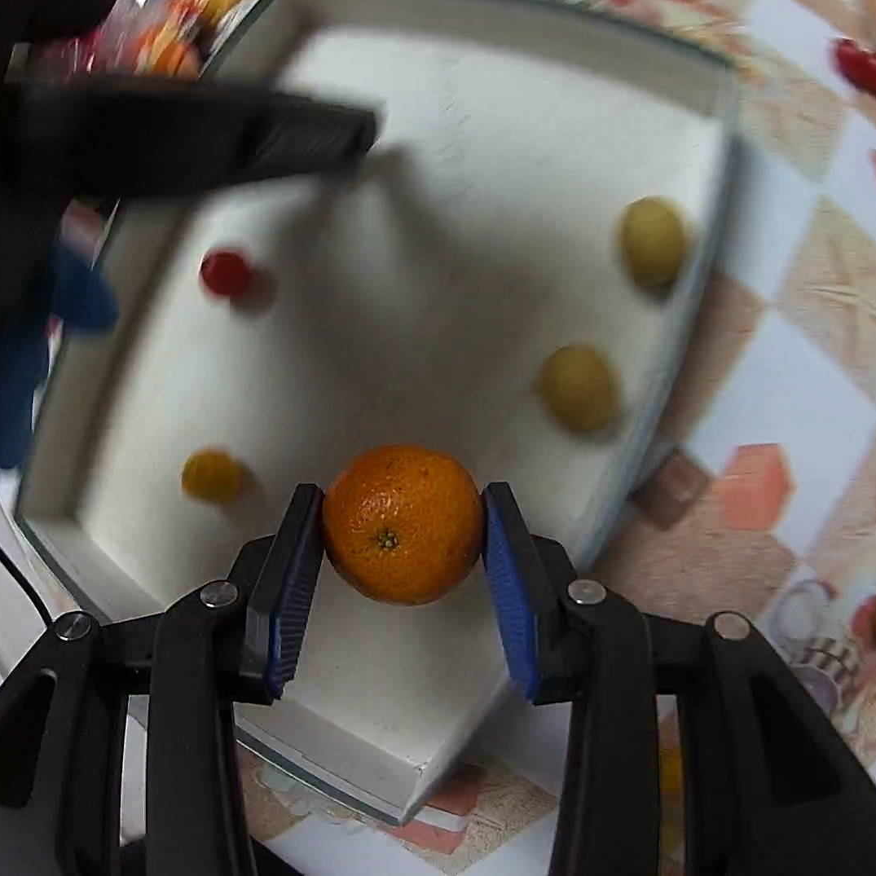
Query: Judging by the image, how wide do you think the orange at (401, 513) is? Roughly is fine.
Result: 3cm
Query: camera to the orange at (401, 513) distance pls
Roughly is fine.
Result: 10cm
